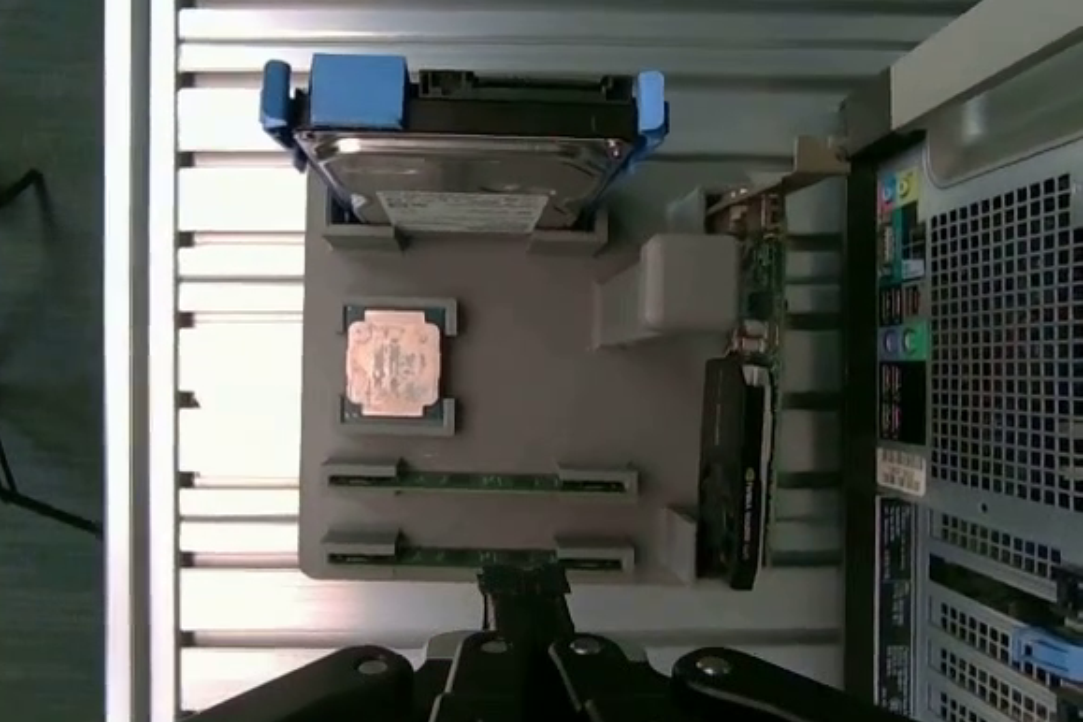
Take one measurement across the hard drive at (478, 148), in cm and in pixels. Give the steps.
Physical size: about 11.2 cm
Opposite edges: (272, 136), (640, 158)
Apparent size = sqrt((640 - 272)^2 + (158 - 136)^2) = 369 px
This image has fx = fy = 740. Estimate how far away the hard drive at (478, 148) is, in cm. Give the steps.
Depth = focal length * physical size / apparent size = 740 * 11.2 / 369 = 22.5 cm
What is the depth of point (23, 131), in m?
1.183
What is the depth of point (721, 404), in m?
0.308
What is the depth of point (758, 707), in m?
0.091
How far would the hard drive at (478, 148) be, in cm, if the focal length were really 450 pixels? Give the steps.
Depth = focal length * physical size / apparent size = 450 * 11.2 / 369 = 13.7 cm
